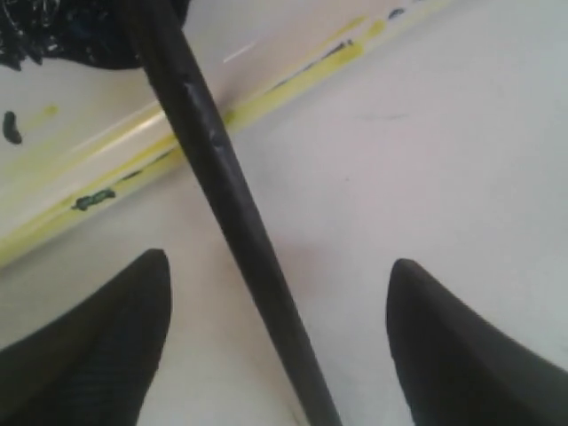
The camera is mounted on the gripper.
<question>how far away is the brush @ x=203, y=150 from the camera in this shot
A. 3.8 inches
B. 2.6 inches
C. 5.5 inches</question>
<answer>A. 3.8 inches</answer>
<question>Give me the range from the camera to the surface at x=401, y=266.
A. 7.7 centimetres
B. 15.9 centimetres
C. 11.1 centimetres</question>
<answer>C. 11.1 centimetres</answer>
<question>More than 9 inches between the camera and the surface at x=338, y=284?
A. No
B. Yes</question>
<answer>A. No</answer>
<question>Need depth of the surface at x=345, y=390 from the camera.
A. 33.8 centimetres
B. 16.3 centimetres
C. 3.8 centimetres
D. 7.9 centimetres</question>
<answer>B. 16.3 centimetres</answer>
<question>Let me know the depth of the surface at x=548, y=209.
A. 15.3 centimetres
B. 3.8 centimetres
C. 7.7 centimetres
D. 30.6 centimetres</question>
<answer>A. 15.3 centimetres</answer>
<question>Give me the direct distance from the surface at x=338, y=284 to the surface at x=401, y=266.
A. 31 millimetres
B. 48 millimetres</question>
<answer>B. 48 millimetres</answer>
